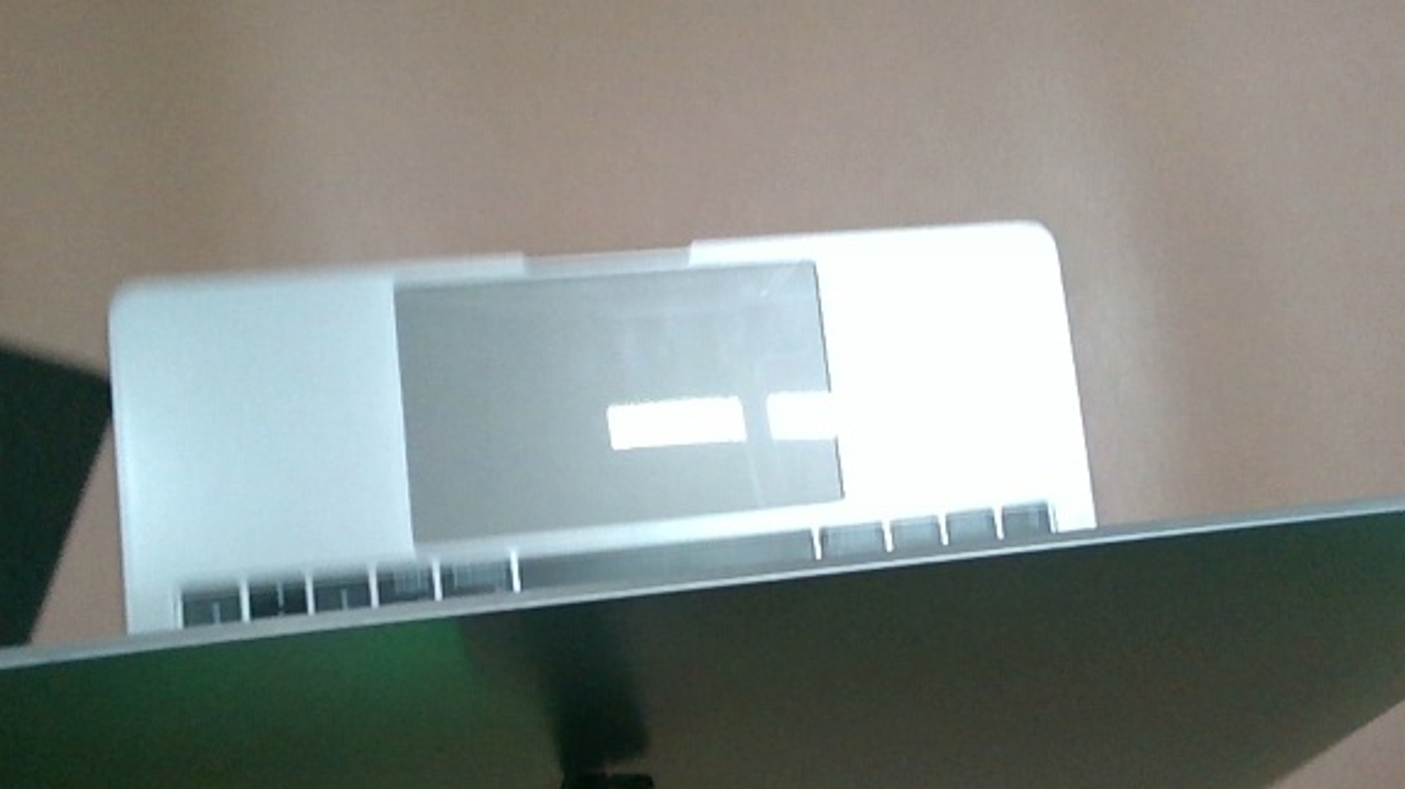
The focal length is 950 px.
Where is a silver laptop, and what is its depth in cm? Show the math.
Location: (419, 433)
Endpoints: (118, 457), (1075, 384)
Span in the image = sqrt((1075 - 118)^2 + (457 - 384)^2) = 960 px
Actual span ≈ 30.2 cm
Distance from the camera = focal length * actual span / span in the image = 950 * 30.2 / 960 = 29.9 cm
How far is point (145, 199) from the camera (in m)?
0.294
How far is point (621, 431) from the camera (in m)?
0.295
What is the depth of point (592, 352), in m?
0.297
